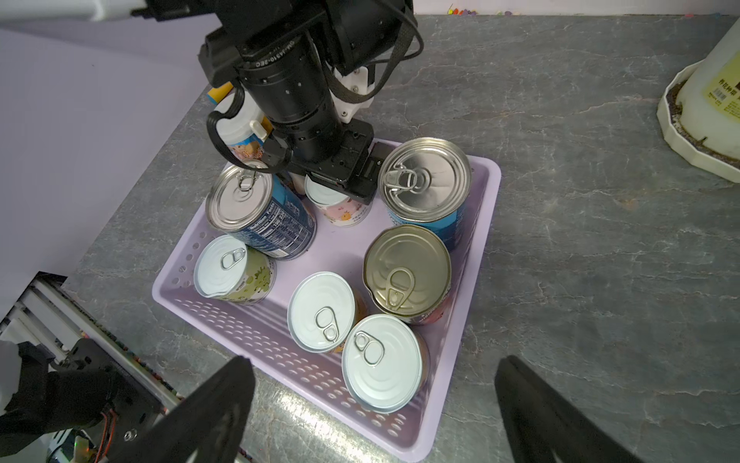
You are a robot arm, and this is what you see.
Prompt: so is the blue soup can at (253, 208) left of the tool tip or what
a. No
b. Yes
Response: b.

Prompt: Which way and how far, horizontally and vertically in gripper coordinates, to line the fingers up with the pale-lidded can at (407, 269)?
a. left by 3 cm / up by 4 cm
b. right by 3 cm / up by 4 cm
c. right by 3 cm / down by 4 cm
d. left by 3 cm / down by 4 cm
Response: c.

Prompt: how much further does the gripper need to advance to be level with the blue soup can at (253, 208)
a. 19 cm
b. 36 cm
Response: a.

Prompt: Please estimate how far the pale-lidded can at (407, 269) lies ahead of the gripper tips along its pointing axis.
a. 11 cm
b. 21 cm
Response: a.

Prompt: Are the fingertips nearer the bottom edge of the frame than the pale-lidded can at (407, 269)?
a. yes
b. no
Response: a.

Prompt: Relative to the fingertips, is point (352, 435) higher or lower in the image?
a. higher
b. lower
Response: b.

